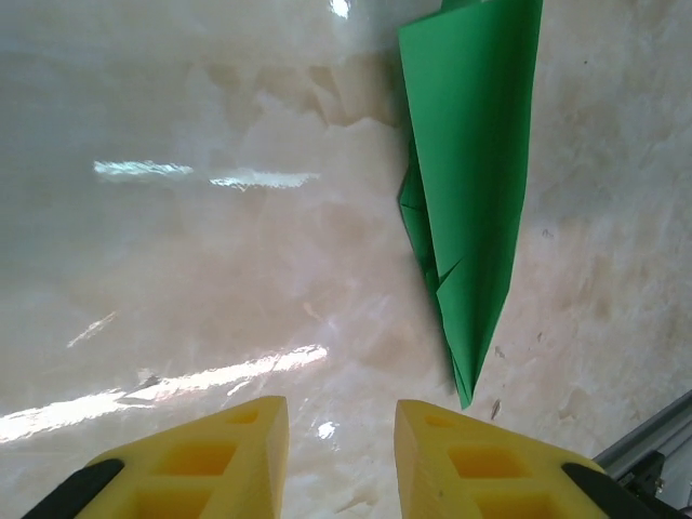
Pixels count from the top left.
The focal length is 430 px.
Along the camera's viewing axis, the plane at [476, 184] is 8 inches out.
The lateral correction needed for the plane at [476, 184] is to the right.
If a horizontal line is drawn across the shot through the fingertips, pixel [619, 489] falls below it.
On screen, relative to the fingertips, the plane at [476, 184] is higher.
